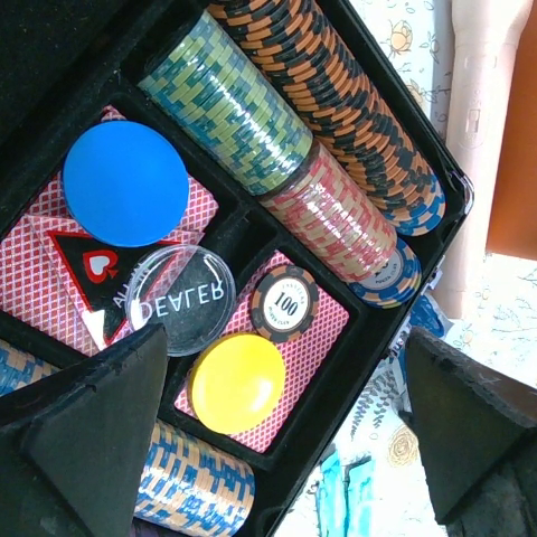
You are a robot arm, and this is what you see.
Operator: Which way across the photo must the chip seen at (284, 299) be dragged so that it reaches the blue disc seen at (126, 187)? Answer right or left.
Options: right | left
Robot: left
Operator: Based on the image, is the blue disc less than 2 cm across?
Options: Yes | No
Robot: No
Operator: To reach the blue disc in this image, which way should the chip go vertically?
Options: up | down
Robot: up
